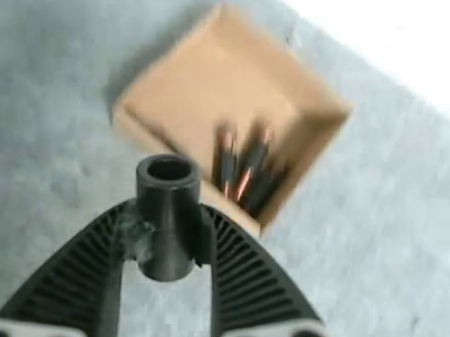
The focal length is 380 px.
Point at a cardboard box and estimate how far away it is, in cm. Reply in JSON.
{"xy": [229, 72], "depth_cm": 38.7}
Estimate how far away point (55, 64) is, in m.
0.355
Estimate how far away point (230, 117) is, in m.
0.372
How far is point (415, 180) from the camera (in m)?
0.395
